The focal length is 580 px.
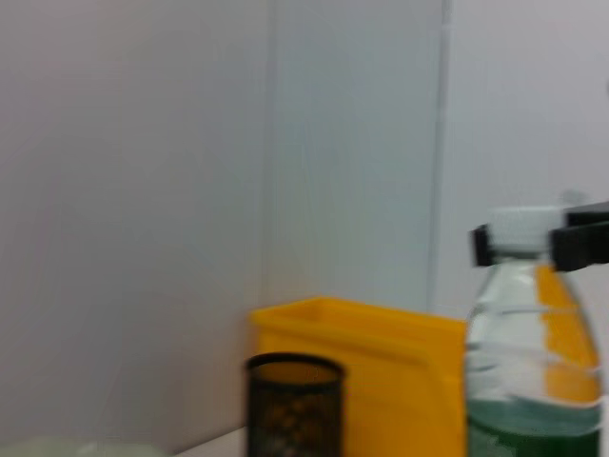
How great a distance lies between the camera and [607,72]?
0.782 metres

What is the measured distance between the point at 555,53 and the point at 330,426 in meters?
0.642

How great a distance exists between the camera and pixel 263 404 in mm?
425

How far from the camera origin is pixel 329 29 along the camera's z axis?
0.666 metres

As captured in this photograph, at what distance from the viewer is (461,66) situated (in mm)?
893

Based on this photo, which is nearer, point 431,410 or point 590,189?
point 431,410

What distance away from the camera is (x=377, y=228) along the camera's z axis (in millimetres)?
794

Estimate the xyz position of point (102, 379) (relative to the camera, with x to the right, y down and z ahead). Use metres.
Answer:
(-0.154, 0.117, 0.460)

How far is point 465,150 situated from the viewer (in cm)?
89.4

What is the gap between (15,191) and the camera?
0.394 m

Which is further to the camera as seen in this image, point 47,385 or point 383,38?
point 383,38

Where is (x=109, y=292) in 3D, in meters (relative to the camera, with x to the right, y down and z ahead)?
(-0.148, 0.049, 0.458)

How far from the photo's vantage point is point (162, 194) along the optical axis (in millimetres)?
491

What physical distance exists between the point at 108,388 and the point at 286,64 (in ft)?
1.189

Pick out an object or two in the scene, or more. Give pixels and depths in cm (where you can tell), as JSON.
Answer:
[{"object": "yellow bin", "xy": [380, 351], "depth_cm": 50.1}, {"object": "black mesh pen holder", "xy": [294, 404]}, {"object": "bottle", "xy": [528, 382], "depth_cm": 25.3}]

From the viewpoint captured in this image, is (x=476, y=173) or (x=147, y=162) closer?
(x=147, y=162)

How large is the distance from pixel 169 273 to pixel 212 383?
12.5cm

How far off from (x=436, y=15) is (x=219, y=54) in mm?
467
